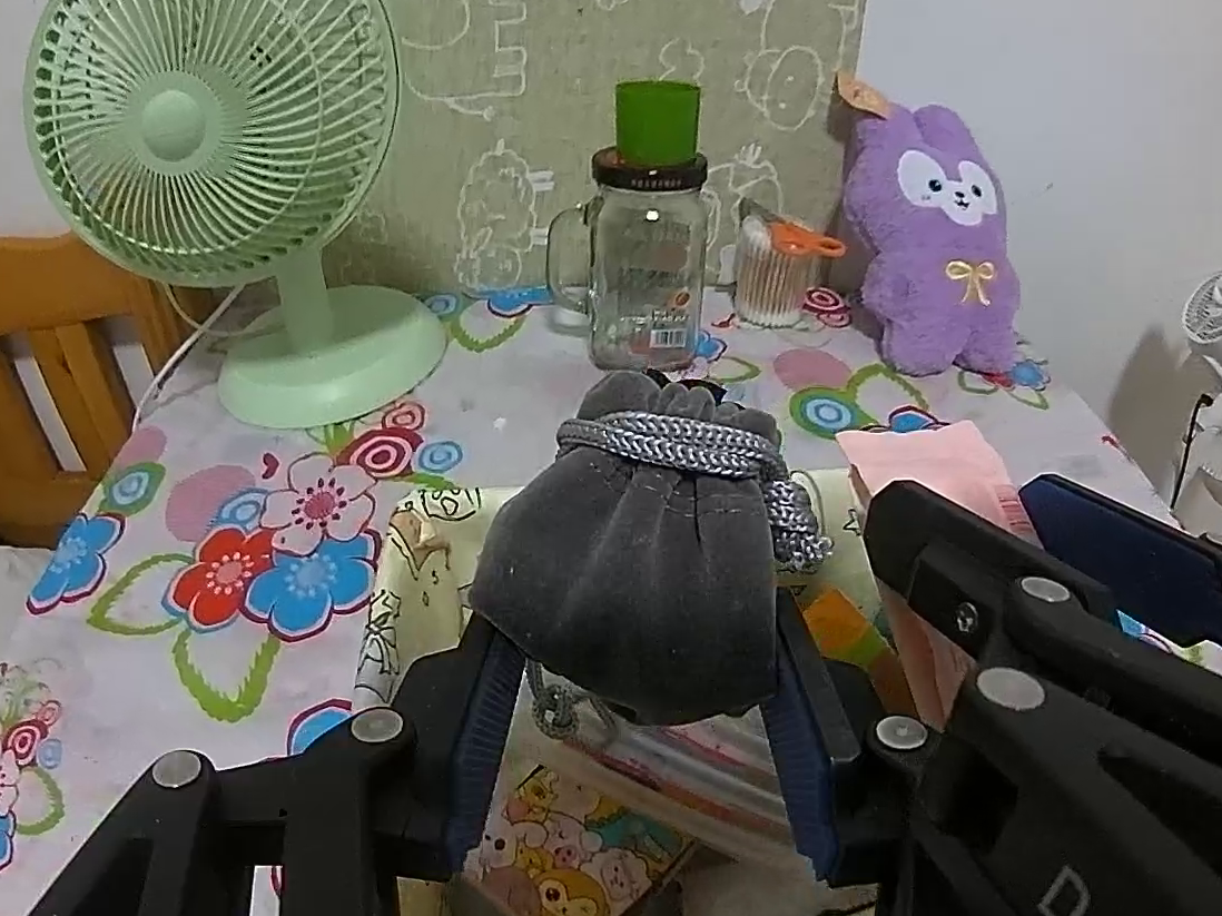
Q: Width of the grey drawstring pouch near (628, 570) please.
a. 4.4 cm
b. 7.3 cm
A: a
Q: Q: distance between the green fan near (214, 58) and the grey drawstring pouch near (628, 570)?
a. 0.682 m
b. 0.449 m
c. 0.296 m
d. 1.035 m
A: c
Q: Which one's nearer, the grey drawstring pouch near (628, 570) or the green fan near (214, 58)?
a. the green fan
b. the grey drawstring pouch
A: b
